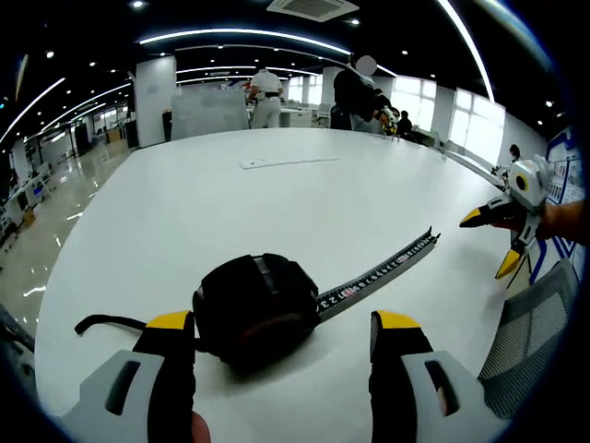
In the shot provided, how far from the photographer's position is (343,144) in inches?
31.32

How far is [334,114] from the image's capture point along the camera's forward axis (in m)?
1.36

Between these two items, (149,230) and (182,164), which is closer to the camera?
(149,230)

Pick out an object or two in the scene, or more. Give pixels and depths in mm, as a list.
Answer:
- case (256,305): 93 mm
- blade (380,272): 205 mm

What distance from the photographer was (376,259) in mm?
235

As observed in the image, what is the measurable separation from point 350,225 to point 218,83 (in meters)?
6.55

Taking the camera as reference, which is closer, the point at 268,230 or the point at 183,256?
the point at 183,256

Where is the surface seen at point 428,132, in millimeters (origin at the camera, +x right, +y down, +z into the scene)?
(3276, -2173, 3420)

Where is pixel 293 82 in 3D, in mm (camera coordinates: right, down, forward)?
(91, -4796, 5386)

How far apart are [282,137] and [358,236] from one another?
691 mm

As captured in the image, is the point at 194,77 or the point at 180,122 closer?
the point at 180,122

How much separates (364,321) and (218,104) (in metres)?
1.15

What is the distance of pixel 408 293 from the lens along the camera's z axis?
0.19 meters

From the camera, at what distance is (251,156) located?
54.8cm

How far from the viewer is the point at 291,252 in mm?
239

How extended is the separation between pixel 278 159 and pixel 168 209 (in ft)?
1.12

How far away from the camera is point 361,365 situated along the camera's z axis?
4.98 inches

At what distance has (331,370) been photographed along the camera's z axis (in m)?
0.12
